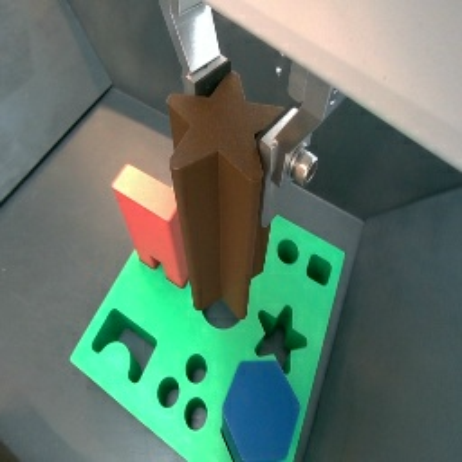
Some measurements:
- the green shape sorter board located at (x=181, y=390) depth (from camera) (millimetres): 278
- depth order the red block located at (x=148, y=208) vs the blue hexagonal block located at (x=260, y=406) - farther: red block
